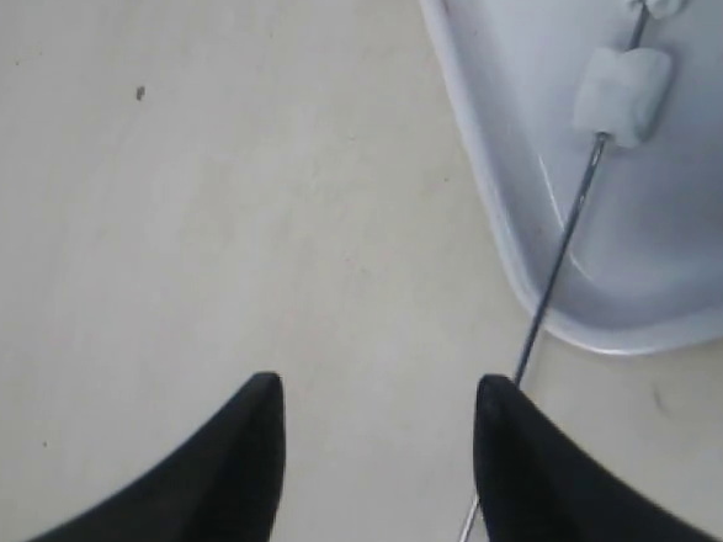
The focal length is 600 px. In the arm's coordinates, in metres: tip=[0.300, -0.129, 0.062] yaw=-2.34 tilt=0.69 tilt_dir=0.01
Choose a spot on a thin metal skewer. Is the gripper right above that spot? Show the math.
Thin metal skewer: at (600, 141)
Going straight down, the gripper lands at: (504, 383)
Offset right in the image: about 0.029 m
Offset up in the image: about 0.072 m
Image right, in the arm's axes = (cos(yaw), sin(yaw)) = (cos(-2.34), sin(-2.34)) = (-0.696, -0.718)
Image up, in the arm's axes = (-sin(yaw), cos(yaw)) = (0.718, -0.696)
Move = offset right * image right + offset up * image up = 0.029 * (-0.696, -0.718) + 0.072 * (0.718, -0.696) = (0.032, -0.071) m
Target = tip + move = (0.300, -0.129) + (0.032, -0.071) = (0.332, -0.200) m
Distance to move = sqrt(0.032^2 + (-0.071)^2) = 0.078 m
Lined up (within 0.02 m)? 0.078 >= 0.02, so no
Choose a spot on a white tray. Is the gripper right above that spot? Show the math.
White tray: at (668, 270)
Going straight down, the gripper lands at: (504, 383)
Offset right in the image: about 0.046 m
Offset up in the image: about 0.033 m
Image right, in the arm's axes = (cos(yaw), sin(yaw)) = (cos(-2.34), sin(-2.34)) = (-0.696, -0.718)
Image up, in the arm's axes = (-sin(yaw), cos(yaw)) = (0.718, -0.696)
Move = offset right * image right + offset up * image up = 0.046 * (-0.696, -0.718) + 0.033 * (0.718, -0.696) = (-0.008, -0.056) m
Target = tip + move = (0.300, -0.129) + (-0.008, -0.056) = (0.292, -0.185) m
Distance to move = sqrt((-0.008)^2 + (-0.056)^2) = 0.057 m
Lined up (within 0.02 m)? 0.057 >= 0.02, so no
